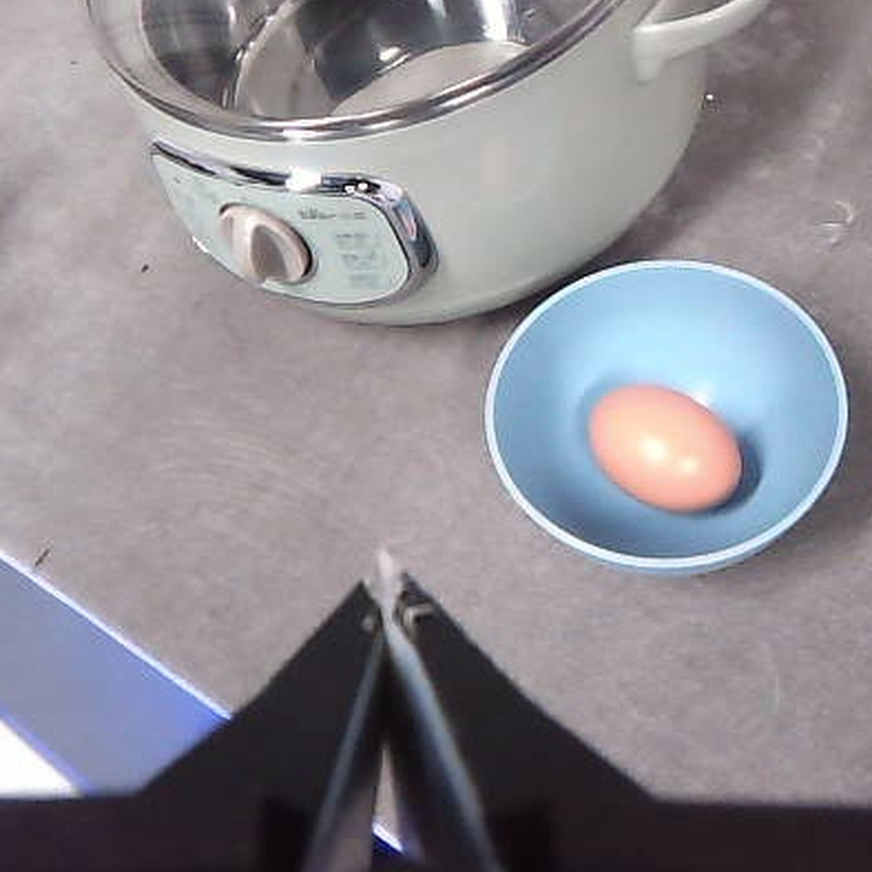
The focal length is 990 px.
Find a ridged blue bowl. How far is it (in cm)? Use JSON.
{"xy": [654, 335], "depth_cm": 39.0}
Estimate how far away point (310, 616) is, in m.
0.40
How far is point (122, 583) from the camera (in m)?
0.43
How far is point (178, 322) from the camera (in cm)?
48.9
